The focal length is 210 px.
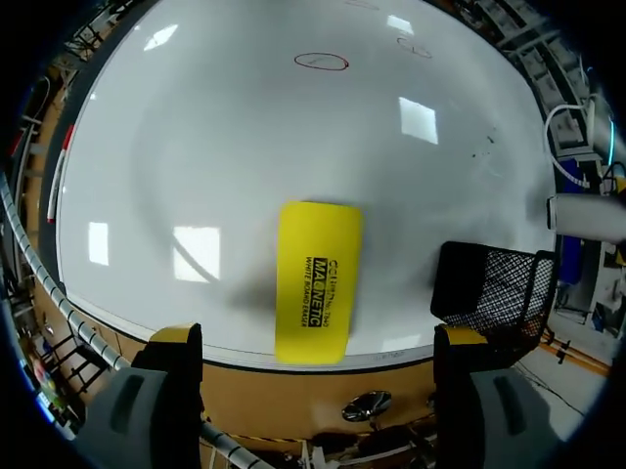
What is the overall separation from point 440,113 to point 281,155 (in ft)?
0.540

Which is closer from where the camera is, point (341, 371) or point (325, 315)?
point (325, 315)

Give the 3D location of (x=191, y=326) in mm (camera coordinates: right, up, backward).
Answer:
(-70, -48, -90)

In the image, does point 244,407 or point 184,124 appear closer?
point 184,124

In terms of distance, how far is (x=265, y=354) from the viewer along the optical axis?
0.487ft

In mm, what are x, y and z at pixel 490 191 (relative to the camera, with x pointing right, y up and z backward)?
(194, 54, -167)

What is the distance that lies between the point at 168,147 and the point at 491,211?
1.059ft

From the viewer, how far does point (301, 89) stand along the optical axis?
0.135m

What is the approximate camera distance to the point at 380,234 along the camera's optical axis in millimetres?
152

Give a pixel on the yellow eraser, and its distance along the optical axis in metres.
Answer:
[316,279], 0.122 metres

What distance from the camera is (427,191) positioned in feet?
0.509

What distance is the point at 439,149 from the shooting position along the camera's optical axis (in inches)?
6.07

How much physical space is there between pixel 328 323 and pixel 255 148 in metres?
0.132

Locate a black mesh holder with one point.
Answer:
(494, 283)

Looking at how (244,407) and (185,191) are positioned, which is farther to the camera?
(244,407)

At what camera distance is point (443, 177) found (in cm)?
15.7

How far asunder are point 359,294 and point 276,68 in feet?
0.664

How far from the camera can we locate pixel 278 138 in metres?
0.136

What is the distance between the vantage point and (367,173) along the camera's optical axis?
0.147 m
